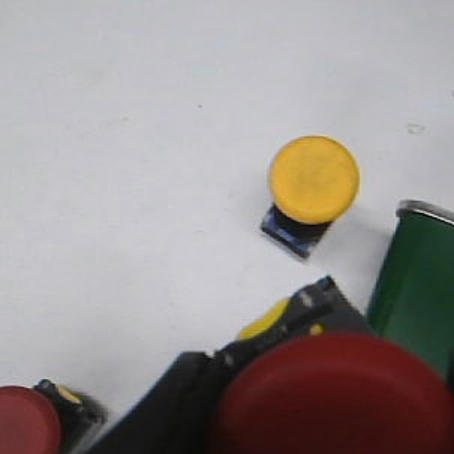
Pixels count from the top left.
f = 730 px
If I poke the left side of the yellow button at (313, 174), as seen in the image, does it move closer to the red button at (3, 441)?
no

If the yellow button at (313, 174) should be pushed away from the red button at (3, 441), do the fingers go on its right or left side in the camera image?
left

